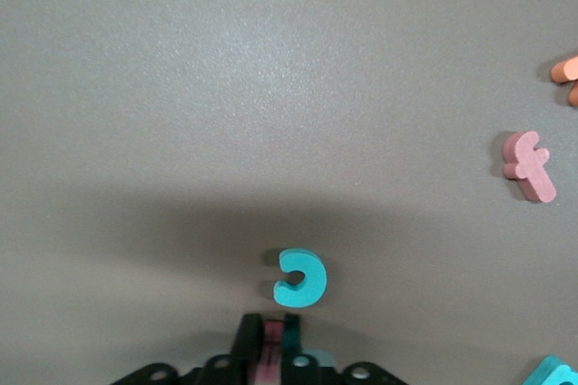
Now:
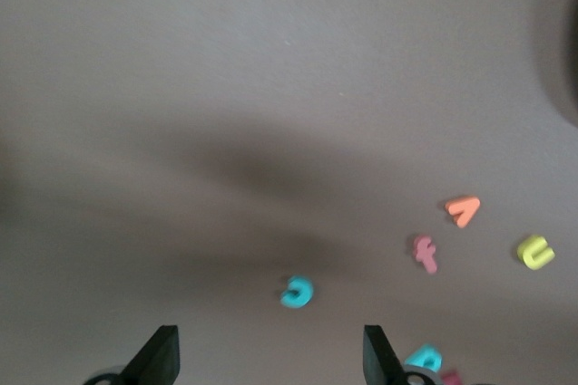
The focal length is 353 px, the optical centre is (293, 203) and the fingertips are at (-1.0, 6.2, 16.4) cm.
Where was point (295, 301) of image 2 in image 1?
[298, 295]
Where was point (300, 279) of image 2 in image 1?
[298, 254]
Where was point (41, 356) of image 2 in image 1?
out of view
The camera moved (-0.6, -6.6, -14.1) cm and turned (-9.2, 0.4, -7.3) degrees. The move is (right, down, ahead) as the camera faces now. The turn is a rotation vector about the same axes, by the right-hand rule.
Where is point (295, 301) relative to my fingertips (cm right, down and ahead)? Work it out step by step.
Match in image 1: (298, 295)
Lens distortion: small
Without the rotation = (298, 295) rotated by (9.2, -0.4, 7.3) degrees = (288, 236)
Disparity in y = 236 - 301 = -65 px
Pixels from centre = 236 - 203 = 33 px
Depth = (focal length · move down - pixels from centre · move ahead) / disparity = (353 · (-6.6) - 33 · (-14.1)) / (-65) = (-2329.8 - (-465.3)) / (-65) = -1864.5 / (-65) = 28.7 cm
Right of the camera = (x - centre x) · depth / focal length = (295 - 293) · 28.7 / 353 = 0.2 cm
Down from the camera = (y - centre y) · depth / focal length = (301 - 203) · 28.7 / 353 = 8.0 cm
From the fingertips = (right, down, depth) - fingertips = (0.2, 8.0, 28.7) - (-1.0, 6.2, 16.4) = (1.2, 1.8, 12.3) cm
Between the fingers? no
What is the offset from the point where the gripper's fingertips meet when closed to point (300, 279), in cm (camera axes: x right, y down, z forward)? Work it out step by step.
Match in image 1: (298, 254)
Lens distortion: small
Without the rotation = (298, 254) rotated by (9.2, -0.4, 7.3) degrees = (293, 197)
Disparity in y = 197 - 279 = -82 px
Pixels from centre = 197 - 203 = -6 px
Depth = (focal length · move down - pixels from centre · move ahead) / disparity = (353 · (-6.6) - (-6) · (-14.1)) / (-82) = (-2329.8 - 84.6) / (-82) = -2414.4 / (-82) = 29.4 cm
Right of the camera = (x - centre x) · depth / focal length = (300 - 293) · 29.4 / 353 = 0.6 cm
Down from the camera = (y - centre y) · depth / focal length = (279 - 203) · 29.4 / 353 = 6.3 cm
From the fingertips = (right, down, depth) - fingertips = (0.6, 6.3, 29.4) - (-1.0, 6.2, 16.4) = (1.6, 0.1, 13.0) cm
Between the fingers? no
